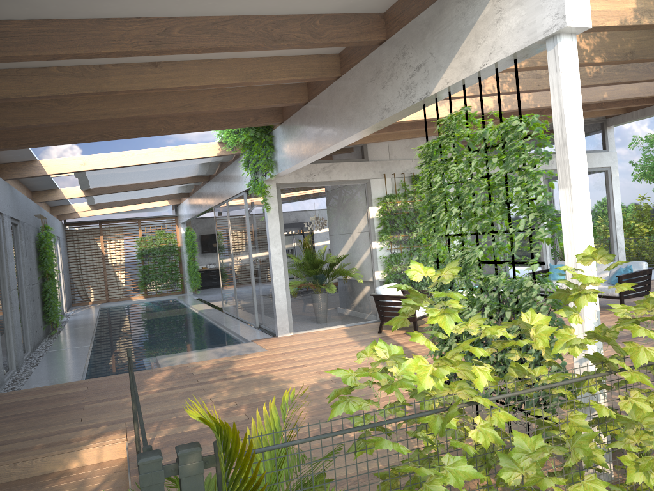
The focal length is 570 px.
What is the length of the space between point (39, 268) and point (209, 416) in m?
11.9

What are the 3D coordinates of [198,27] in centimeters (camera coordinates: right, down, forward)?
(-107, -181, 469)

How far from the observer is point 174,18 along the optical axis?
182 inches

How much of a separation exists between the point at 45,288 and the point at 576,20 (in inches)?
472

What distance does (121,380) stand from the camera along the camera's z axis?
24.6 ft

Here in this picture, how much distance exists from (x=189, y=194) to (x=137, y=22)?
14575 mm

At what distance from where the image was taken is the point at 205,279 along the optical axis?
2382 centimetres

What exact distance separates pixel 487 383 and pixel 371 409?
9.65 feet

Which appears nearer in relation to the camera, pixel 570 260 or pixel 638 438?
pixel 638 438

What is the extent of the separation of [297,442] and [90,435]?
384 cm

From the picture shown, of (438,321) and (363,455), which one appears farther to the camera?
(363,455)

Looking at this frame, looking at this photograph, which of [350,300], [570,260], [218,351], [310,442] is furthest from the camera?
[350,300]

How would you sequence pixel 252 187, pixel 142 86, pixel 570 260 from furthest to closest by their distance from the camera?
pixel 252 187
pixel 142 86
pixel 570 260

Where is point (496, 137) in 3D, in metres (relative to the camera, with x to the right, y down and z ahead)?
(1.17, -0.75, 3.90)

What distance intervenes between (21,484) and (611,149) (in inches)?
497

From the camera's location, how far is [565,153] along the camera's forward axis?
11.2 feet

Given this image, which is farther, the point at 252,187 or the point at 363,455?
the point at 252,187

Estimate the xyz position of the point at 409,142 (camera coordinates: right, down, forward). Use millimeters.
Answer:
(1569, -1960, 10830)

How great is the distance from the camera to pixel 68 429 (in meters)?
5.48

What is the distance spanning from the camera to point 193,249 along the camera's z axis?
798 inches

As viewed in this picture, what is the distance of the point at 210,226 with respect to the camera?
24534mm

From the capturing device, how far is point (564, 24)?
327 cm

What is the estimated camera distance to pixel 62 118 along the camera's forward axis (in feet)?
20.9
